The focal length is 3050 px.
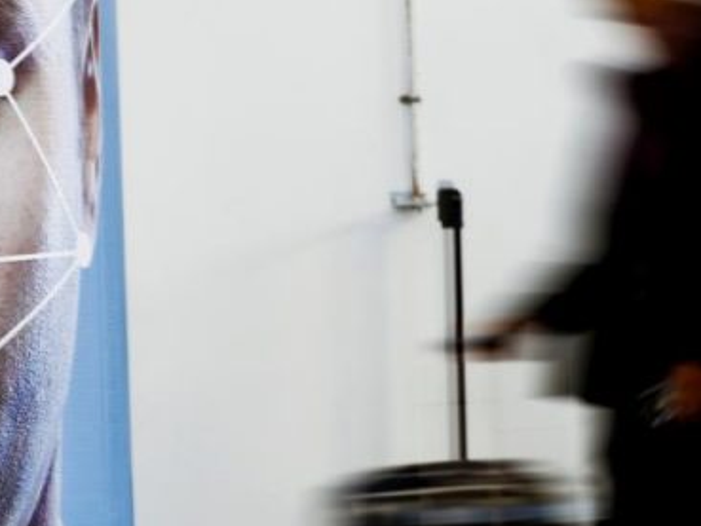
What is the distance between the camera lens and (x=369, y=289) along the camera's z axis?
831 cm

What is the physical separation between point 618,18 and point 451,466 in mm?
958

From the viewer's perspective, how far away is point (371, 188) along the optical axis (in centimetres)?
834

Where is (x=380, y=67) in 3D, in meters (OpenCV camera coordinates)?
(0.08, -0.54, 8.38)

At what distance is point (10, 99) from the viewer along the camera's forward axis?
3.64 metres

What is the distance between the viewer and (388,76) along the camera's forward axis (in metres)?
8.39

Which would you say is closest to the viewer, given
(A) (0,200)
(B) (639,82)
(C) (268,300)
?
(A) (0,200)

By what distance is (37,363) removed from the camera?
144 inches

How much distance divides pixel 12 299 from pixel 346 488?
10.3ft

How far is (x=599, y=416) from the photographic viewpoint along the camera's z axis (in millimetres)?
5889

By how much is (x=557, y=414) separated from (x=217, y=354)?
3.45ft

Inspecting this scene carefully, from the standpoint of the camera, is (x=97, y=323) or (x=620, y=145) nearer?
(x=97, y=323)

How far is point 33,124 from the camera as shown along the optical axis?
3661 mm

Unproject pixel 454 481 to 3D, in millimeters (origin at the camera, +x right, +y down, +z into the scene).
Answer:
(208, 436, 6078)

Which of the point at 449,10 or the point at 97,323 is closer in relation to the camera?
the point at 97,323

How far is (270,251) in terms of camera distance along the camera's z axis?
8.19 metres

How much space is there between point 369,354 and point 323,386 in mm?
165

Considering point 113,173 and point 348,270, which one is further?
point 348,270

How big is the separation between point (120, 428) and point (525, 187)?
15.9 feet

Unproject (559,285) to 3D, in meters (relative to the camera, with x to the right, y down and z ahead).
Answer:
(0.40, 0.04, 5.90)

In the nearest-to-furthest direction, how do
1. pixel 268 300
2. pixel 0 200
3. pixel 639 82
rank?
pixel 0 200 < pixel 639 82 < pixel 268 300

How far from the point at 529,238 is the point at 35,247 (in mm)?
4983

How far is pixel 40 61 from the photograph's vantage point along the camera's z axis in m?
3.68
